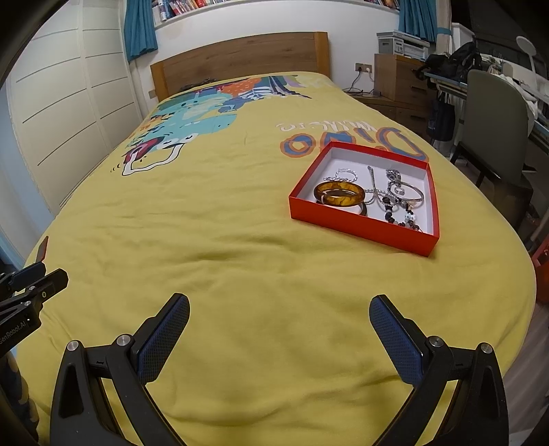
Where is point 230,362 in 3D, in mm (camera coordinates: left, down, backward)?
(45, 118, -165)

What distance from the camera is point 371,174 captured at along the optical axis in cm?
35.3

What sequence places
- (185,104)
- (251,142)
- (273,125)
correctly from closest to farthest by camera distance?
1. (251,142)
2. (273,125)
3. (185,104)

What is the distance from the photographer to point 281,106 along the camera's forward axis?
76.1 centimetres

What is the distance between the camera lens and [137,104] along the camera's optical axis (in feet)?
4.687

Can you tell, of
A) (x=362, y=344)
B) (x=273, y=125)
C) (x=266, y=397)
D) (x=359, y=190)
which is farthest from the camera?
(x=273, y=125)

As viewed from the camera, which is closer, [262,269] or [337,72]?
[262,269]

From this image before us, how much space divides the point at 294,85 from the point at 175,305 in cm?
139.8

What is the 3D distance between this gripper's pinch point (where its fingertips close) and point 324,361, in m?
0.085

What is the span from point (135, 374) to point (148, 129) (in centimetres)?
123.1

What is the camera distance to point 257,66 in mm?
1343

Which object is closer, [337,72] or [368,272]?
[368,272]

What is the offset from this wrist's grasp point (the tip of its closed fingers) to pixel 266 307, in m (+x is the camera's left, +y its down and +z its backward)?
(0.014, 0.036, -0.072)

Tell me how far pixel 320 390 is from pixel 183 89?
2.050 metres

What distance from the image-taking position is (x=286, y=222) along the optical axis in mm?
289

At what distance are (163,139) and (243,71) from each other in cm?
124.5

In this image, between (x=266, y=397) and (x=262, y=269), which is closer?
(x=266, y=397)

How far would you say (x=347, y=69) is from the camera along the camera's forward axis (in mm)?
1397

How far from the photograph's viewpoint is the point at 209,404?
5.30 inches

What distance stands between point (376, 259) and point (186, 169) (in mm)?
421

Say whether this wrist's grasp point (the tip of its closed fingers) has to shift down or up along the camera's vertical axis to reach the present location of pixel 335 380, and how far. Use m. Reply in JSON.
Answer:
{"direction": "down", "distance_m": 0.084}

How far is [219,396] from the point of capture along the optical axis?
141mm

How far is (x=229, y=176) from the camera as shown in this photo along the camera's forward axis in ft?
1.255

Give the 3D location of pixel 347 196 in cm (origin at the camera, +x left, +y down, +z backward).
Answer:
(-10.0, -5.7, -29.9)

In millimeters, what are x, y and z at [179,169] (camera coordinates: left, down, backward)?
(234, -151, -439)

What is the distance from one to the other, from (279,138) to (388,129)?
333mm

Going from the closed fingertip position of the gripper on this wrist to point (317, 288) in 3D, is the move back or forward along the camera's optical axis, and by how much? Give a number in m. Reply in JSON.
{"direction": "forward", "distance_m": 0.078}
